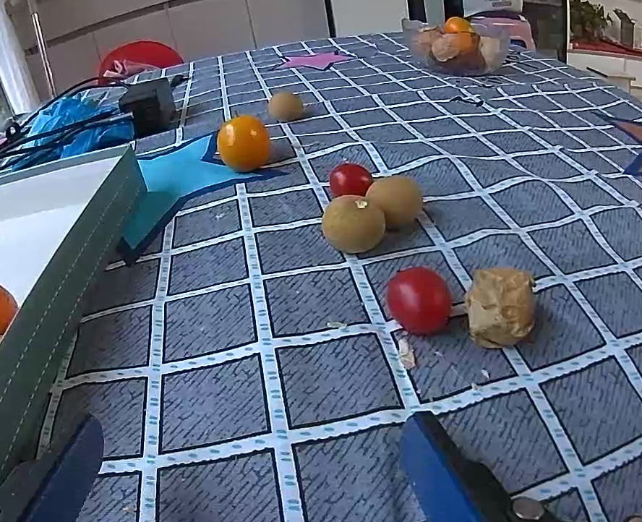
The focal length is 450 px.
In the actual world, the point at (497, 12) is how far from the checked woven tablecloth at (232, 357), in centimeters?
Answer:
190 centimeters
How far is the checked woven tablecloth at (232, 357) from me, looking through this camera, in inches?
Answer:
6 inches
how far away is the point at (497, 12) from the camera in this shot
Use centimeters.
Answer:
152 centimeters
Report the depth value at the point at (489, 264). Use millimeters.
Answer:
185 millimeters
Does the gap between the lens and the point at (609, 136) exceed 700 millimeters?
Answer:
no
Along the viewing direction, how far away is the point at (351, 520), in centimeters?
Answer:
10 centimeters
